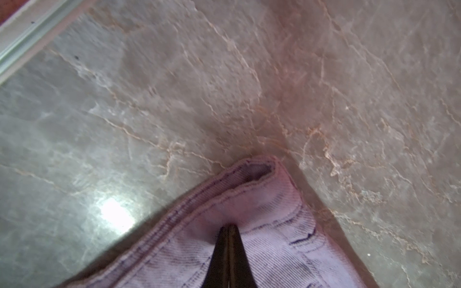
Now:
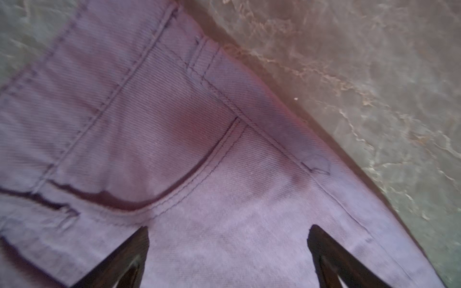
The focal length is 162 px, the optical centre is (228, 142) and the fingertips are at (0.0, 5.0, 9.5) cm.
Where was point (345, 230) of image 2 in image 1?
out of view
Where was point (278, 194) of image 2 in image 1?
out of view
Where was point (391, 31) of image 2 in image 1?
[456, 206]
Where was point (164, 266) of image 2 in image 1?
out of view
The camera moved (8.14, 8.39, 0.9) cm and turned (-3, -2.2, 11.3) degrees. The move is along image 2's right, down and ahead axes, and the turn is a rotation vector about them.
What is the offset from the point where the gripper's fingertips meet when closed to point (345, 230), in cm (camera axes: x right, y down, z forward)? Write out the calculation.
Same point in image 1: out of view, so can't triangulate
Depth ≈ 14.3 cm
Right of the camera ≈ 10.4 cm
Down from the camera ≈ 7.3 cm
Offset = (right, down, depth) - fingertips = (10.4, 7.3, 14.3) - (0.0, 5.0, 9.5) = (10.4, 2.3, 4.8) cm
Between the fingers? no
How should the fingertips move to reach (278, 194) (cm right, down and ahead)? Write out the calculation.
Same point in image 1: out of view, so can't triangulate
Depth ≈ 12.6 cm
Right of the camera ≈ 3.8 cm
Down from the camera ≈ 3.7 cm
Offset = (right, down, depth) - fingertips = (3.8, 3.7, 12.6) - (0.0, 5.0, 9.5) = (3.8, -1.3, 3.1) cm
Between the fingers? no
